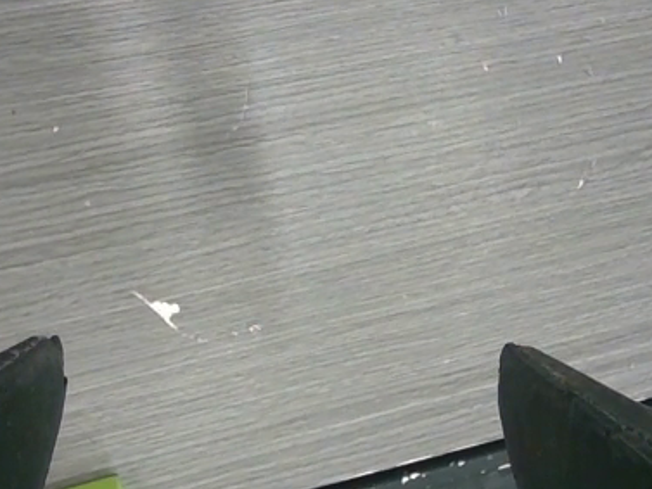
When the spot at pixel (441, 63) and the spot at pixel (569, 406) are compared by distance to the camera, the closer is the spot at pixel (569, 406).
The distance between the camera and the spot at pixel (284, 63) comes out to 11.6 inches.
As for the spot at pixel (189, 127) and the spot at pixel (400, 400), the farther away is the spot at pixel (400, 400).
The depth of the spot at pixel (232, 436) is 12.8 inches.
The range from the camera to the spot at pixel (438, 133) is 12.5 inches.
